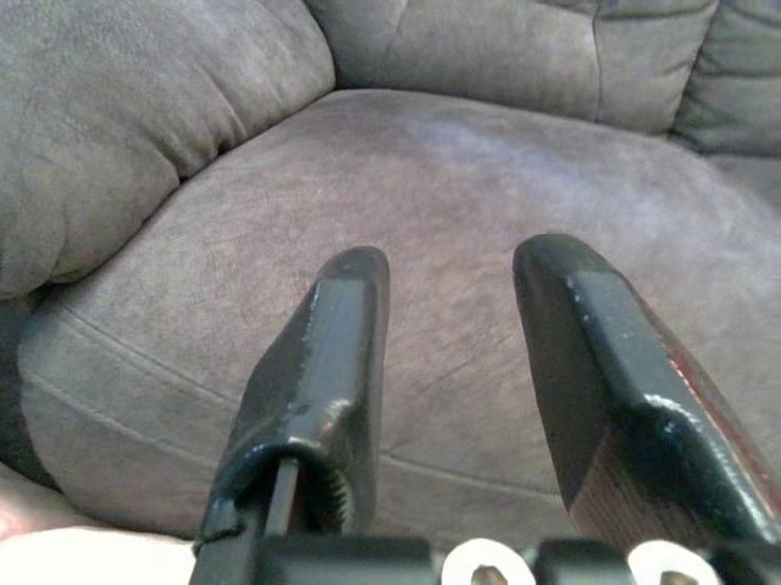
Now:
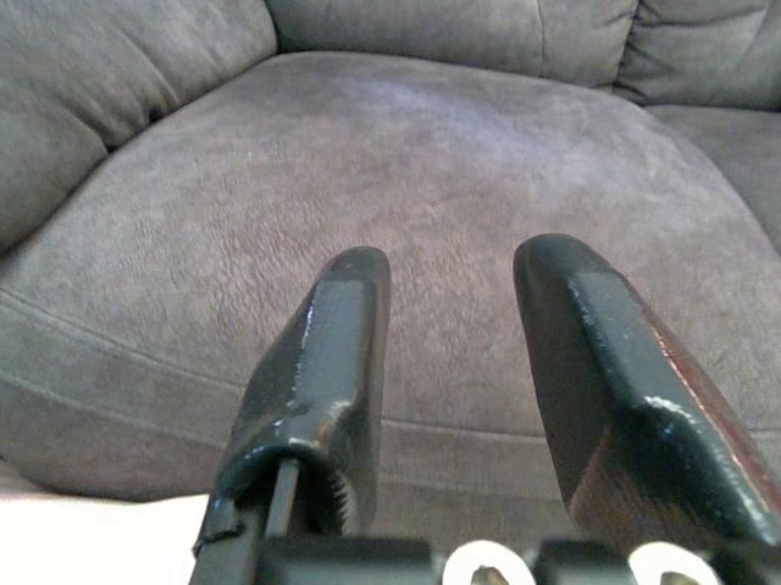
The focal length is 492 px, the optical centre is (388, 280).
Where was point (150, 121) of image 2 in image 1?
[219, 153]
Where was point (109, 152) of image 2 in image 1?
[181, 183]
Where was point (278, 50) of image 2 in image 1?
[336, 86]
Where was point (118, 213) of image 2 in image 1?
[192, 246]
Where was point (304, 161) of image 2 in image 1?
[373, 201]
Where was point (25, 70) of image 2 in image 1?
[117, 104]
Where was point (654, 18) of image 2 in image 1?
[714, 69]
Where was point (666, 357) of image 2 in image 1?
on the gripper
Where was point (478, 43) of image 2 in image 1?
[535, 86]
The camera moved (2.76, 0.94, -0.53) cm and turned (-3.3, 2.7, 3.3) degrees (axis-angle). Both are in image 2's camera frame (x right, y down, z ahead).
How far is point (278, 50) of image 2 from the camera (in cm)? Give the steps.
In image 1: (336, 86)
Lens distortion: small
Corrected for the turn = (336, 86) rotated by (3.3, -2.7, -3.3) degrees = (299, 55)
Shift in x = 299 - 278 = 21 px
Pixels from centre = 299 - 388 = -89 px
Depth = (focal length * move right - pixels from centre * move ahead) / shift = (492 * 2.76 - (-89) * (-0.53)) / 21 = (1357.92 - 47.17) / 21 = 1310.75 / 21 = 62.4 cm
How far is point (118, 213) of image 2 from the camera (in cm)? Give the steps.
In image 1: (192, 246)
Lens distortion: small
Corrected for the turn = (192, 246) rotated by (3.3, -2.7, -3.3) degrees = (161, 229)
Shift in x = 161 - 118 = 43 px
Pixels from centre = 161 - 388 = -227 px
Depth = (focal length * move right - pixels from centre * move ahead) / shift = (492 * 2.76 - (-227) * (-0.53)) / 43 = (1357.92 - 120.31) / 43 = 1237.61 / 43 = 28.8 cm
